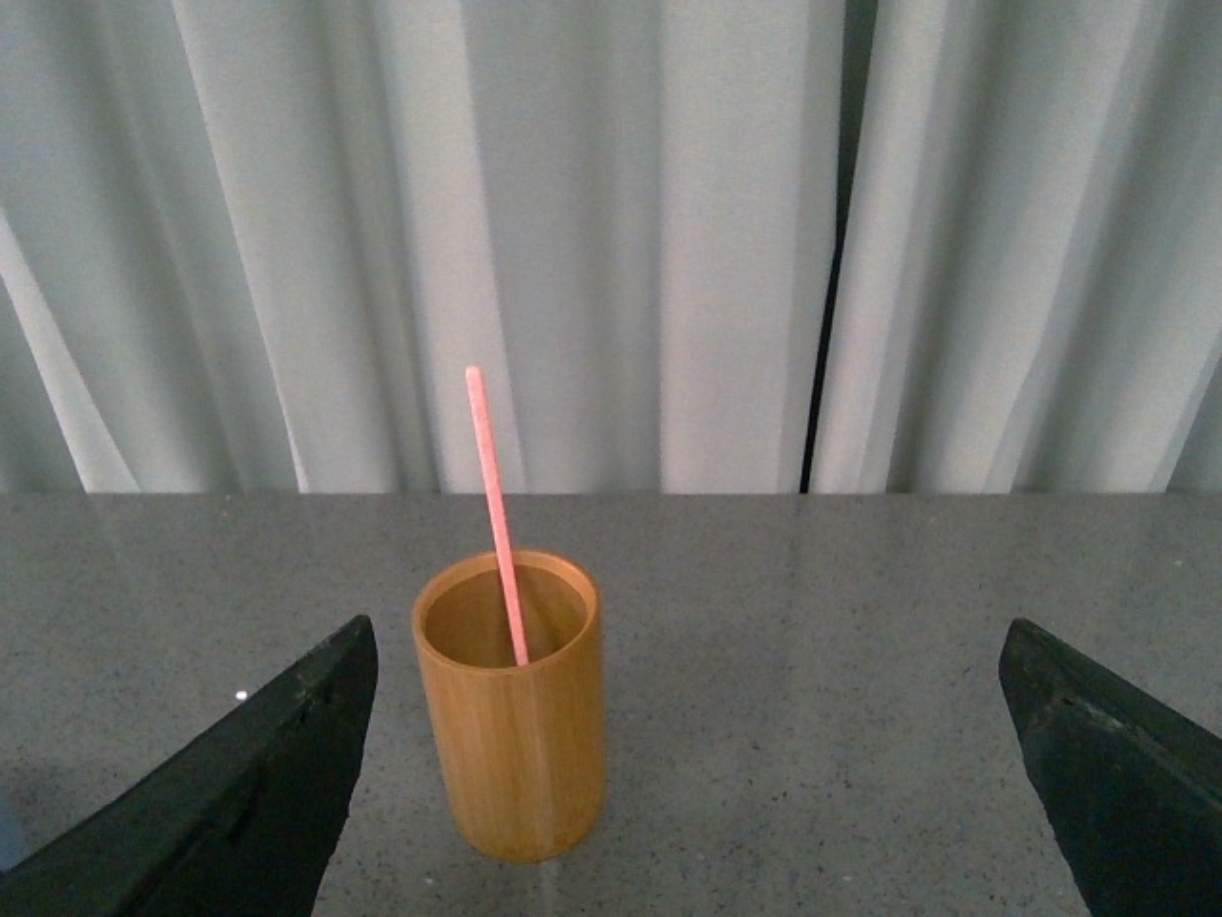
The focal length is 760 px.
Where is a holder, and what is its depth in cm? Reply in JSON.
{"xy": [514, 736], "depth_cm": 31.4}
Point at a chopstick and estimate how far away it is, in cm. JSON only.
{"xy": [499, 516], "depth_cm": 35.5}
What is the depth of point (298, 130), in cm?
51.0
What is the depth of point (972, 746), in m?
0.418
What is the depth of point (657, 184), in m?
0.549
